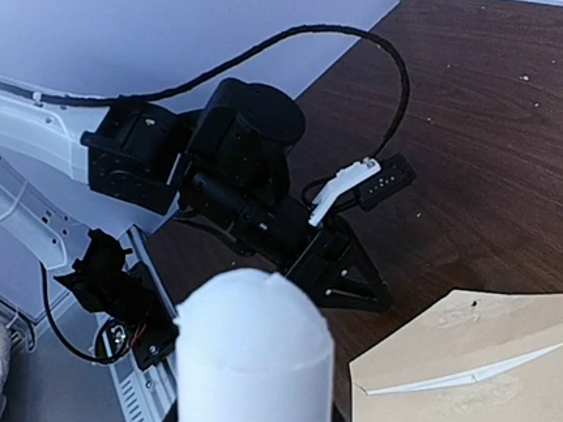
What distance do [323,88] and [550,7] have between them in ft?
1.33

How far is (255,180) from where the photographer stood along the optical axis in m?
0.33

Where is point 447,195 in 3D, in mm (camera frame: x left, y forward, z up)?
(-181, 462, 15)

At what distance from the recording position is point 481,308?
33.9cm

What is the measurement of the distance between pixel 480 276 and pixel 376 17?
0.66 meters

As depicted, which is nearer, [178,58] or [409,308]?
[409,308]

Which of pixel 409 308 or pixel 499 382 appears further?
pixel 409 308

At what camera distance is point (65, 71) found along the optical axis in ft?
1.97

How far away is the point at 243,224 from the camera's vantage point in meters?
0.35

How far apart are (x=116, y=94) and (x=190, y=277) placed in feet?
1.03

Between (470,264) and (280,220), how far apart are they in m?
0.19

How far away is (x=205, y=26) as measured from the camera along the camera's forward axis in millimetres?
687

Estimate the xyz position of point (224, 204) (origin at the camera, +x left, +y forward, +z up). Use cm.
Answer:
(4.5, 34.8, 0.5)

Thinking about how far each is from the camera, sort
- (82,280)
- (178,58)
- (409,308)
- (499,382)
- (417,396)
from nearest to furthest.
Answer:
(499,382)
(417,396)
(409,308)
(82,280)
(178,58)

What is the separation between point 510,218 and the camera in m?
0.40

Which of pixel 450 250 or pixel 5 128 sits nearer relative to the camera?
pixel 5 128

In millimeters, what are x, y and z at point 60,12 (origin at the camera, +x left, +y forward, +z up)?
(331, 561, 296)

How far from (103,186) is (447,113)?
42.4cm

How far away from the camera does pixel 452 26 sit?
0.65m

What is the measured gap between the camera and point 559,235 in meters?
0.36

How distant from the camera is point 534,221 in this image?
38.3 centimetres

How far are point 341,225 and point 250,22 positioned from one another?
0.50 meters

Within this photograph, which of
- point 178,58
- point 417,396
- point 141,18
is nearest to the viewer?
point 417,396
